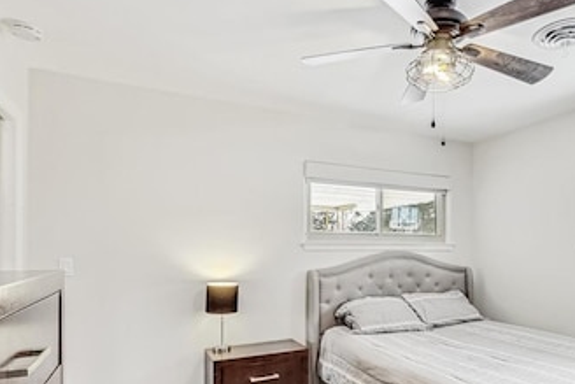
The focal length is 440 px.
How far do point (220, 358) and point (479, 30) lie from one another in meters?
2.42

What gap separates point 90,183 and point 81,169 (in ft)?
0.32

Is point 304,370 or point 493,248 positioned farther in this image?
point 493,248

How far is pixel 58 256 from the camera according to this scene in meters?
3.09

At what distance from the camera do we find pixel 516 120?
355 cm

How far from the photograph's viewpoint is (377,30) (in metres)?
2.32

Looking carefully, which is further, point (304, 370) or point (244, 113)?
point (244, 113)

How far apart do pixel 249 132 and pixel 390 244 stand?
156 cm

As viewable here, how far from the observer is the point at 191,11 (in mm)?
2361

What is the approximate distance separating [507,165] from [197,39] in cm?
283

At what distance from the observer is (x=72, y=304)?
10.0 ft

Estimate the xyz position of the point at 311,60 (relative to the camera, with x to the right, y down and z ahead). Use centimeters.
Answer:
(13, -57, 211)

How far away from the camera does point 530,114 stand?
340 cm

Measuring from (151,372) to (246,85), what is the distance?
81.1 inches

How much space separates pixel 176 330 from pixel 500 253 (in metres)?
2.88

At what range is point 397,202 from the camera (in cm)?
412

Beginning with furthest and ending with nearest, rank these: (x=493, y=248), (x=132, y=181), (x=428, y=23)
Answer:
(x=493, y=248)
(x=132, y=181)
(x=428, y=23)

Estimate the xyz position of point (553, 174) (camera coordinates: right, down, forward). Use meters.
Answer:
(2.20, -0.15, 3.35)

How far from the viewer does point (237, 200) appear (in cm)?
352

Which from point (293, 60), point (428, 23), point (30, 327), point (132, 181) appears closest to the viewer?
point (30, 327)

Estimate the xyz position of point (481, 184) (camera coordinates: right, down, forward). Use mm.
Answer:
(1953, -70, 4191)

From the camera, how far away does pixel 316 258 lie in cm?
367

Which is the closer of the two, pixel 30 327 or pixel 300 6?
pixel 30 327
